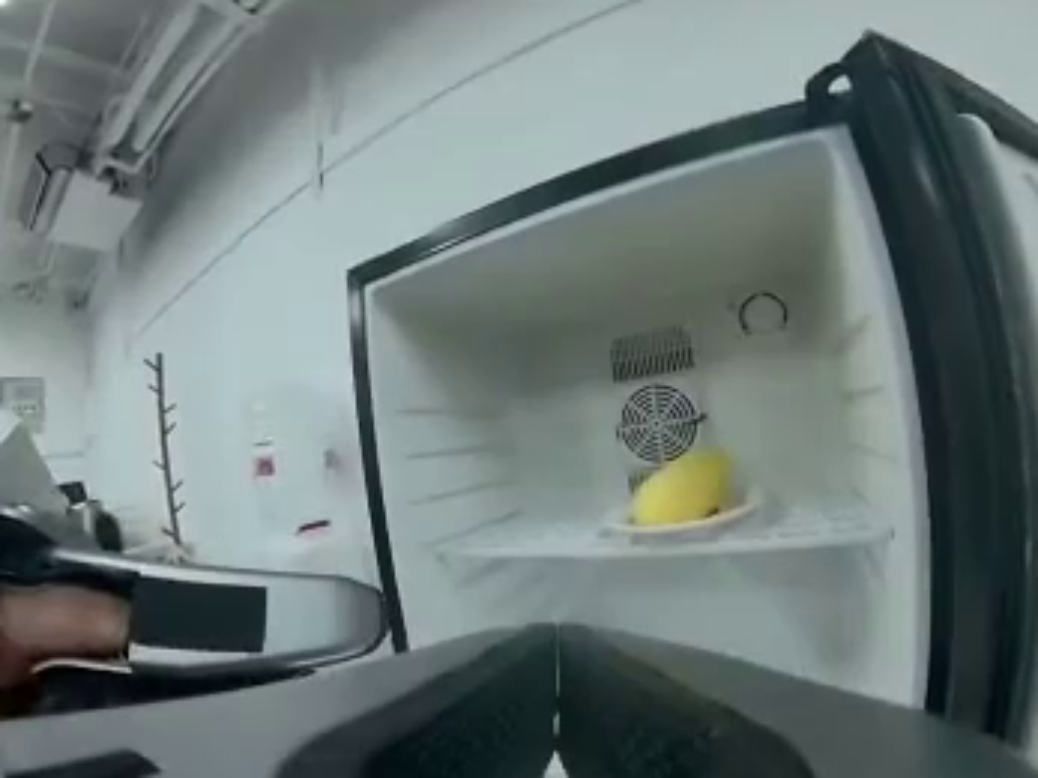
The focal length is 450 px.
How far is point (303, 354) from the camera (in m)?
1.389
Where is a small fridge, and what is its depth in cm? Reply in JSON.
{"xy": [877, 288], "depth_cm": 20.4}
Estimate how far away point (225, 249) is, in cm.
169.8
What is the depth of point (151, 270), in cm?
215.0
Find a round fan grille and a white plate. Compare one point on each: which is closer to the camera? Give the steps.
Round fan grille: pixel (656, 417), depth ~ 44.9 cm
White plate: pixel (665, 534), depth ~ 29.4 cm
Compare the depths: 29.4 < 44.9
Closer to the camera: white plate
